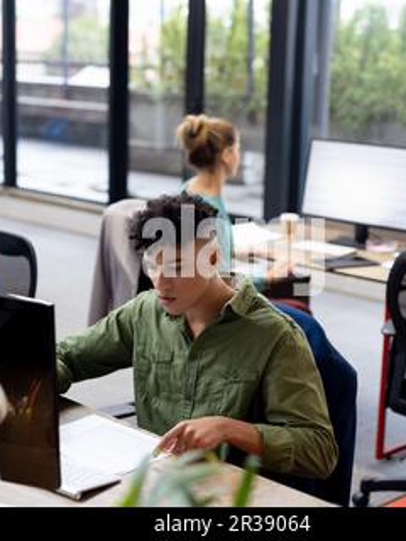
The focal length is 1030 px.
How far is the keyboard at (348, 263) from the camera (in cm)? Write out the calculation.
Edge pixels: (325, 268), (378, 262)
Real span ≈ 20.1 cm
Apparent span = √((378 − 325)² + (268 − 262)²) = 53 px
Depth = focal length × real span / apparent span = 1030 × 20.1 / 53 = 390.6 cm
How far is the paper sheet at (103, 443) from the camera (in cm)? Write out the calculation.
Edge pixels: (60, 427), (151, 451)
Real span ≈ 17.9 cm
Apparent span = √((151 − 60)² + (451 − 427)²) = 94 px
Depth = focal length × real span / apparent span = 1030 × 17.9 / 94 = 196.1 cm
